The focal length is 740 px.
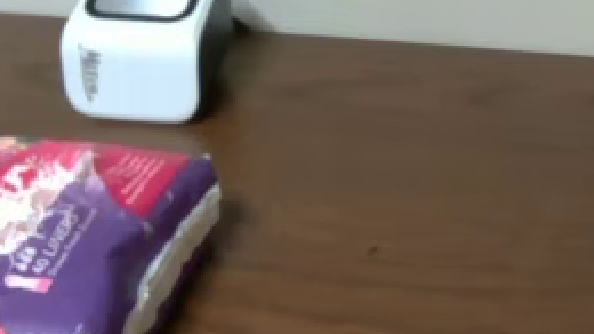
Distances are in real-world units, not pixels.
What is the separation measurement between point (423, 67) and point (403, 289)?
0.812 feet

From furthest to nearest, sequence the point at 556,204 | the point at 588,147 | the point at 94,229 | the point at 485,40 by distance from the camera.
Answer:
the point at 485,40 → the point at 588,147 → the point at 556,204 → the point at 94,229

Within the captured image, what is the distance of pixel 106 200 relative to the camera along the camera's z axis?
1.090 feet

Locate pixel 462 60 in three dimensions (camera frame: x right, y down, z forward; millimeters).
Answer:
(130, -83, 567)

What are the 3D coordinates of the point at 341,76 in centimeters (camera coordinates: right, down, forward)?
(3.5, -6.7, 55.1)

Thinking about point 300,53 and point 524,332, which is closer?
point 524,332

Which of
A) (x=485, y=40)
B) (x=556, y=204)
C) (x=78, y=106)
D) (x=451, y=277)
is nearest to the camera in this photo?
(x=451, y=277)

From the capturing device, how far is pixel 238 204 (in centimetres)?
42.2

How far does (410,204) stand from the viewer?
0.413 meters

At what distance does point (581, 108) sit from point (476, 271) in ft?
0.644

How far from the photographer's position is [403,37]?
601 mm

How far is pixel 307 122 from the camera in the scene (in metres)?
0.496

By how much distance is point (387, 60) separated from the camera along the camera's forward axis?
571mm

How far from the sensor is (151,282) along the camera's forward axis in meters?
0.322

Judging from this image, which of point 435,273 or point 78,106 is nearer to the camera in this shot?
point 435,273

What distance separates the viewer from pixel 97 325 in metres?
0.287

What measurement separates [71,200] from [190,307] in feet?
0.237

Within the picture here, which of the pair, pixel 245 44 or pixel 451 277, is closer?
pixel 451 277

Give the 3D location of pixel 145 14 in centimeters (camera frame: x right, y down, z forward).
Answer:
(-9.3, -9.6, 49.0)

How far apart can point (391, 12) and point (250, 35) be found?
117mm

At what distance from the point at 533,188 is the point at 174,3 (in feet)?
0.847

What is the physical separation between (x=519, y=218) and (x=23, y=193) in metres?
0.244

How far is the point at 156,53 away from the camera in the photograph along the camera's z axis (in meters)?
0.474
